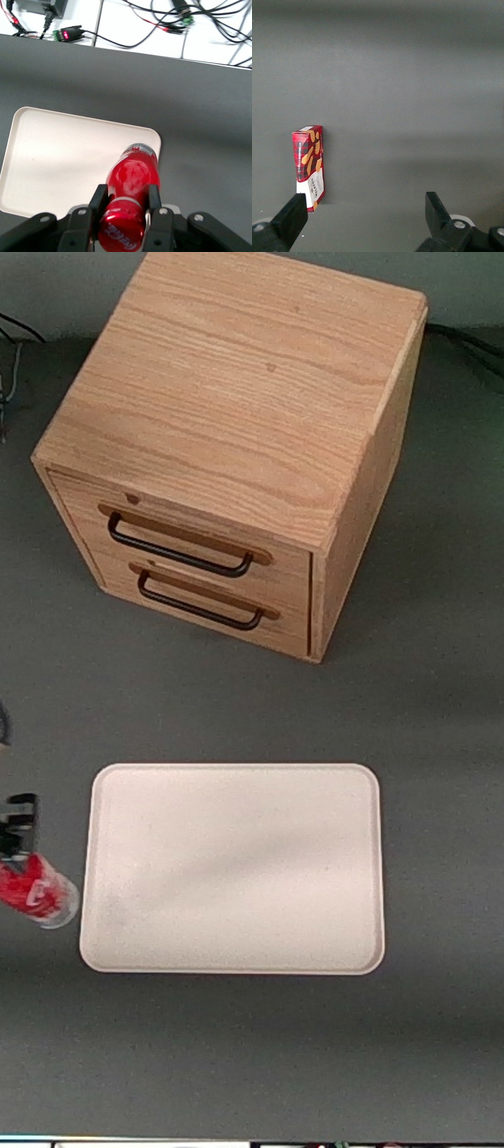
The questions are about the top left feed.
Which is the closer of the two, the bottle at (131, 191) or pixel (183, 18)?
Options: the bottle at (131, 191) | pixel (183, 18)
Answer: the bottle at (131, 191)
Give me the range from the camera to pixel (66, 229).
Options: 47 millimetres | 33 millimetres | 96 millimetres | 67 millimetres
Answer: 96 millimetres
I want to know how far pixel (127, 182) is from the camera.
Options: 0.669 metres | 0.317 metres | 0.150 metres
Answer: 0.150 metres
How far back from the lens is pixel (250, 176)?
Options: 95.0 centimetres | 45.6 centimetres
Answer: 45.6 centimetres
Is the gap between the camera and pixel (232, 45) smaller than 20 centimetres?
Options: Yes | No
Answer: No
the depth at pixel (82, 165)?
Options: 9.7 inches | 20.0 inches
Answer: 20.0 inches
